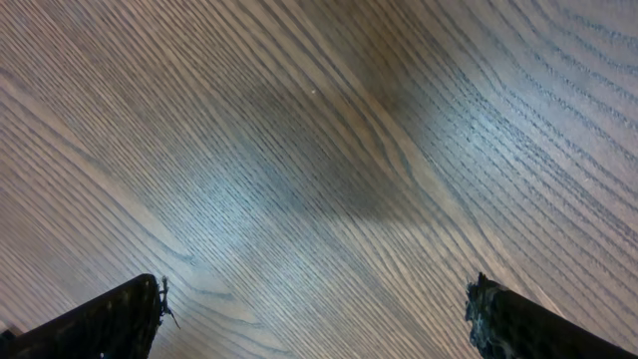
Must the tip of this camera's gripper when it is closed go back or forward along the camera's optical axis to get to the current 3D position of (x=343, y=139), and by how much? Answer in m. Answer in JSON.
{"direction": "forward", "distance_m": 0.088}

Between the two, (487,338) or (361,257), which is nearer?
(487,338)

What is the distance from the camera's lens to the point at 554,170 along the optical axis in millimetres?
169

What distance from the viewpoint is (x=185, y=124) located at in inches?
7.77

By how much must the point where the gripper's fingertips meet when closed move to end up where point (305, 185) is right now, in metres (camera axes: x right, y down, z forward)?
(-0.008, -0.030, 0.101)

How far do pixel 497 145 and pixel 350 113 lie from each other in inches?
3.14

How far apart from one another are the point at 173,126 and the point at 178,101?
16 mm

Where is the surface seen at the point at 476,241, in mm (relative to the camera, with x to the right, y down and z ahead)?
(91, 36, 188)

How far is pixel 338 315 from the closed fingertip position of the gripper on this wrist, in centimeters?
13.9

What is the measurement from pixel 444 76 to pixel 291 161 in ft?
0.311

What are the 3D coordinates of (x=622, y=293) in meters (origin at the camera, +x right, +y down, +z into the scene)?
(0.172, 0.064, 0.182)

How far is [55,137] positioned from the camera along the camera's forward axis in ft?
0.712

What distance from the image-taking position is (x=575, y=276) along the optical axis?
7.25 inches

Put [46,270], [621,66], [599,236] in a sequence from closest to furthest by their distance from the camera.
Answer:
1. [621,66]
2. [599,236]
3. [46,270]

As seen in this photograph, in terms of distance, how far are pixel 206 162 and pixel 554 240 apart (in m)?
0.209

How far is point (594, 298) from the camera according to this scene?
0.186 metres

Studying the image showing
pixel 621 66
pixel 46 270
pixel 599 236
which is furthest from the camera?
pixel 46 270

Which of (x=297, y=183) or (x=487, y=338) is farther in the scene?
(x=297, y=183)

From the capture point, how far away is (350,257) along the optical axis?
205 millimetres

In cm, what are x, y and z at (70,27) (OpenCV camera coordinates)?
(-15.0, -9.2, 19.2)

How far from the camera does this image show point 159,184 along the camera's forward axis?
0.214m

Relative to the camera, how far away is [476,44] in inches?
6.23

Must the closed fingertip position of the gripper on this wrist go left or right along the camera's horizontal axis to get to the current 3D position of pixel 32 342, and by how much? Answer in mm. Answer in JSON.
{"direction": "left", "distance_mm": 51}

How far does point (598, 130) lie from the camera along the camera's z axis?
160 mm

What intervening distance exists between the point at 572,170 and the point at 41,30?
1.034 feet

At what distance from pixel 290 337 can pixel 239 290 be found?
1.99 inches

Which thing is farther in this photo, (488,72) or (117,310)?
(488,72)
